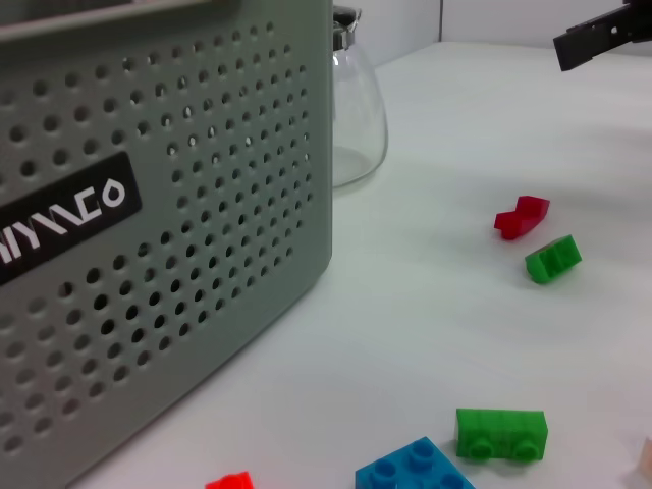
For this photo, is point [196, 333] or point [248, 344] closer to the camera?
Of point [196, 333] and point [248, 344], the camera is closer to point [196, 333].
Given point [226, 274] and point [265, 347], return the one closer to the camera.
Checking point [226, 274] against point [265, 347], the one with less depth is point [226, 274].
Is it point [594, 105] or point [508, 205] that's farther from the camera?
Measured from the camera, the farther of point [594, 105] and point [508, 205] is point [594, 105].
depth of point [251, 286]
From the lens, point [251, 286] is about 11.0 inches away.
need distance point [251, 286] to point [248, 344]
The distance of point [251, 286] from point [248, 344] is about 1.5 inches.
How far apart, point to point, are point [226, 274] and point [594, 105]?
The vector from point [226, 274] to point [594, 105] has a length of 19.0 inches.
